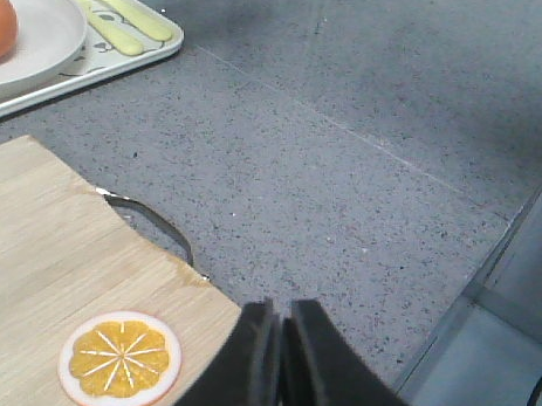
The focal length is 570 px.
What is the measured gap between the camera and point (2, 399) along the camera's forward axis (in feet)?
0.887

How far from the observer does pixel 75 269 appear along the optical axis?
32.9cm

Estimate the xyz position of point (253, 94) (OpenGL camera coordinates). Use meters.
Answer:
(-0.016, 0.097, -0.514)

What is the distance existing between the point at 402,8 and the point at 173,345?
537 mm

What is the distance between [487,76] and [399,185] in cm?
22.3

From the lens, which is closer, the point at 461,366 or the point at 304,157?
the point at 304,157

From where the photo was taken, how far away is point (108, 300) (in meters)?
0.317

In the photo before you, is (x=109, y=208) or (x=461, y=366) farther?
(x=461, y=366)

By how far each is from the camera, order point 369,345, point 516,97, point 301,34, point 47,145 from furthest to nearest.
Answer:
point 301,34 > point 516,97 > point 47,145 > point 369,345

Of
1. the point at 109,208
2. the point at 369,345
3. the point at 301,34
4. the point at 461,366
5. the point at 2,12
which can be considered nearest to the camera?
the point at 369,345

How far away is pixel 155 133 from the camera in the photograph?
45.4cm

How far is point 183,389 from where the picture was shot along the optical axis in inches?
11.16

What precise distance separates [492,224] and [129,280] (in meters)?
0.267

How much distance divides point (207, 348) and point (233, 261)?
0.077m

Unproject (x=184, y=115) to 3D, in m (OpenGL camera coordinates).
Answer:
(-0.072, 0.073, -0.477)

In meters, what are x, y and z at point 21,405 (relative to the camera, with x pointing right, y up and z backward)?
(-0.115, -0.094, -0.269)

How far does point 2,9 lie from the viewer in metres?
0.460

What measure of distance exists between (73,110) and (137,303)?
0.212 meters

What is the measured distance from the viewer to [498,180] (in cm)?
46.7

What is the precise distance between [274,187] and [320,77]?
0.170 metres

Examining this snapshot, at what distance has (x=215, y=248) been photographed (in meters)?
0.375

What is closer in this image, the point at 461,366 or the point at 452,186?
the point at 452,186

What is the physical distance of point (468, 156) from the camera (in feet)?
1.599
